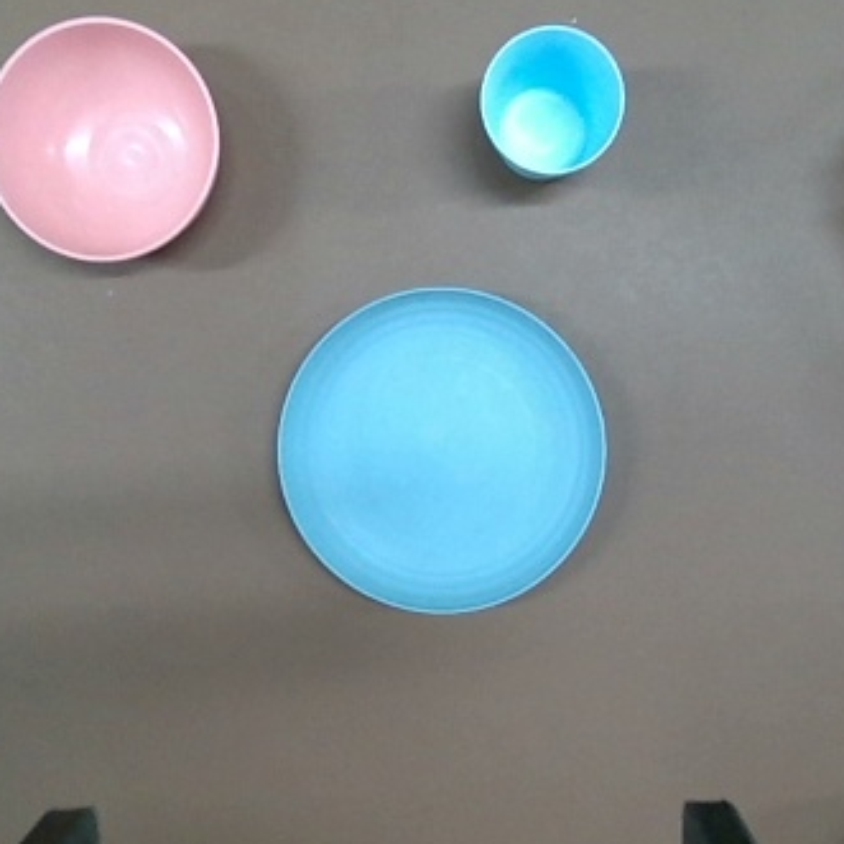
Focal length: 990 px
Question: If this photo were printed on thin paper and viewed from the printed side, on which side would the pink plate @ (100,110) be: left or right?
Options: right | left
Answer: left

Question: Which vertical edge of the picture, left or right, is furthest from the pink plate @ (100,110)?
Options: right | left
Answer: right

